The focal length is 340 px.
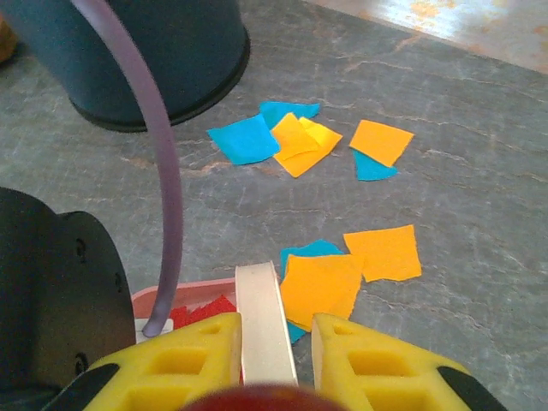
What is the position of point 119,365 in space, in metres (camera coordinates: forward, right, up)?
(0.064, -0.030, -0.031)

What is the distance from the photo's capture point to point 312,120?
353mm

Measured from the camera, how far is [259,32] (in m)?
0.427

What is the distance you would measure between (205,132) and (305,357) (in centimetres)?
24.2

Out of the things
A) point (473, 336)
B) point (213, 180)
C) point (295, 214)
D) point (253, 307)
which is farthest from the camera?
point (213, 180)

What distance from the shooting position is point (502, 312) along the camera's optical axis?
252 mm

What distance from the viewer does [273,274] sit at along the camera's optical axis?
17.5 centimetres

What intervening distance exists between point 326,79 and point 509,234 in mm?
239

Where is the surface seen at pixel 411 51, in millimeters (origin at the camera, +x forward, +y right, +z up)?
(386, 156, 175)

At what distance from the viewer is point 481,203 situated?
11.54 inches

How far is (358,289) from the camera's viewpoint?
0.270 meters

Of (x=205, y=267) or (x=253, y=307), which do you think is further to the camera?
(x=205, y=267)

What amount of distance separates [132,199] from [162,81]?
118mm

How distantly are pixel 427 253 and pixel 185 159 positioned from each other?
0.246 m

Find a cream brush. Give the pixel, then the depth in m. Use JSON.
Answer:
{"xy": [264, 321], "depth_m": 0.156}

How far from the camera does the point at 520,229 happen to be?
27.9 centimetres

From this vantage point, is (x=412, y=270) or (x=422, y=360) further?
(x=412, y=270)

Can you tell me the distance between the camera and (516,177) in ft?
0.988
